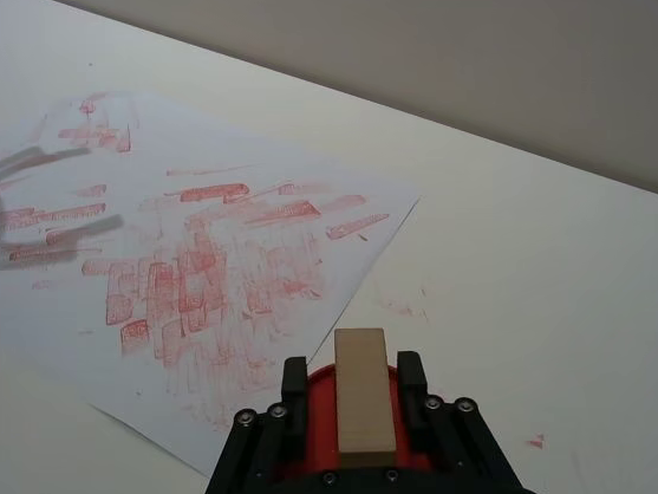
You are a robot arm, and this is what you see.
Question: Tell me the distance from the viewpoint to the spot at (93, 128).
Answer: 33.9 centimetres.

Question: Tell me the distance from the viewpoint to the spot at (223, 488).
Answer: 11.5 centimetres.

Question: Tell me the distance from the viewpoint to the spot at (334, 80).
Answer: 39.5 centimetres.

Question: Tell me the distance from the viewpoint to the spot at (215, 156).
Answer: 31.6 centimetres.

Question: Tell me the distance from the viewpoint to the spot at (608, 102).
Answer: 29.9 centimetres.

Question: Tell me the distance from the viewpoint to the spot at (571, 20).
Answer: 28.5 centimetres.

